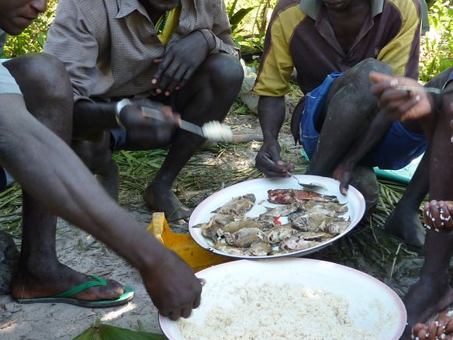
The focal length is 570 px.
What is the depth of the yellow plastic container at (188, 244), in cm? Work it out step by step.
Opposite edges: (153, 213), (225, 262)
Actual size ≈ 35.6 cm
Size in the image = sqrt((225 - 153)^2 + (262 - 213)^2) = 87 px
Depth = focal length * actual size / size in the image = 570 * 35.6 / 87 = 233.2 cm
